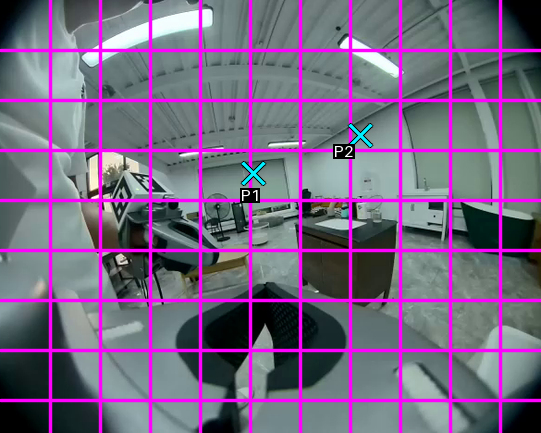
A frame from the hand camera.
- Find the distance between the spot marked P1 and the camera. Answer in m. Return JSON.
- {"estimate_m": 5.55}
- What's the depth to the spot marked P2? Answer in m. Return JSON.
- {"estimate_m": 3.18}
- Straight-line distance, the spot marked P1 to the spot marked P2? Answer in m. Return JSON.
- {"estimate_m": 3.98}
